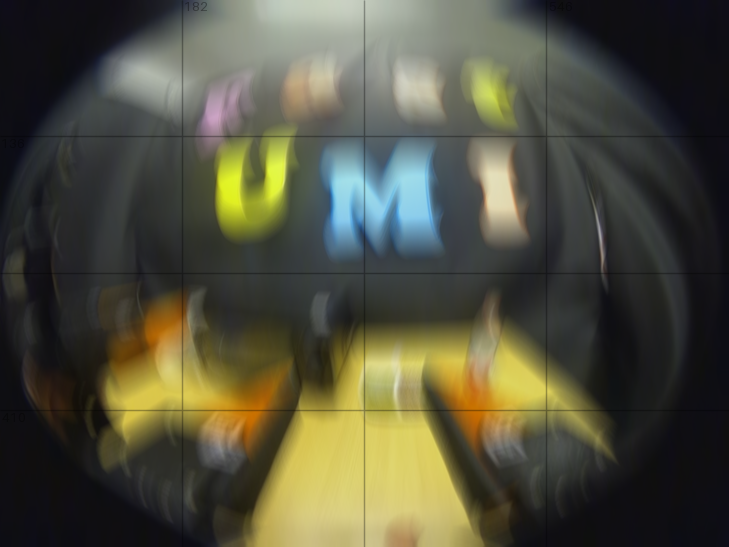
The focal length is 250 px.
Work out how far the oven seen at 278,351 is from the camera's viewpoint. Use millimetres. 423
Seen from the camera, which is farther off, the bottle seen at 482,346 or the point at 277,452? bottle seen at 482,346
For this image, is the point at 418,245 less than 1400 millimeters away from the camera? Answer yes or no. yes
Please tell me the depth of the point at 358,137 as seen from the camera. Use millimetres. 666
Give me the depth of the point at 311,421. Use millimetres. 369
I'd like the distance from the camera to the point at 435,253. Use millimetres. 675
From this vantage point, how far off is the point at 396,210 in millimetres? 673
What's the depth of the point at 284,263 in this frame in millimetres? 720
